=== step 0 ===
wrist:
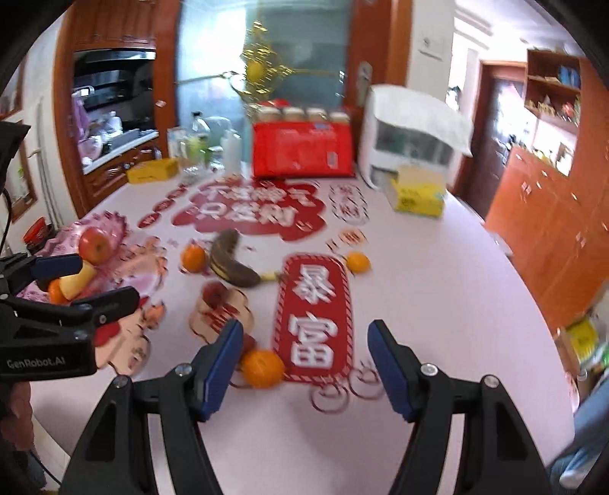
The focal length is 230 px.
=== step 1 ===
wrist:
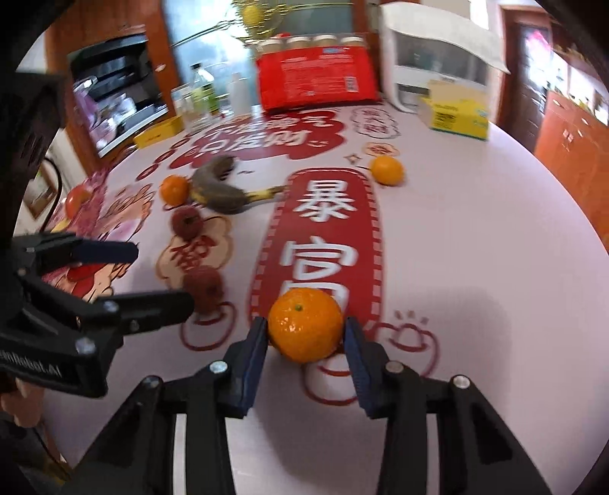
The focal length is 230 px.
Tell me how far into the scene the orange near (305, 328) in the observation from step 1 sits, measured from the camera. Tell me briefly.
Looks like 4.1 inches.
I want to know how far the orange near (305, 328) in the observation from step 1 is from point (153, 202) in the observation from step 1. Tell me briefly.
Best guess: 11.9 inches.
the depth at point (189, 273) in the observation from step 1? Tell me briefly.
The depth is 5.8 inches.
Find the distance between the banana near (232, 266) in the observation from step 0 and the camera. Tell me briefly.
Approximately 11.9 inches.
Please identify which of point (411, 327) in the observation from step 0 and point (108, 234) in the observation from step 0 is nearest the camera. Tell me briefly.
point (411, 327) in the observation from step 0
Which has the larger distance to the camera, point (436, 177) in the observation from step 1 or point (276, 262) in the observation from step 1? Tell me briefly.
Point (436, 177) in the observation from step 1 sits farther back.
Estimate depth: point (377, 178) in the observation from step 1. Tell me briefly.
Its depth is about 8.8 inches.
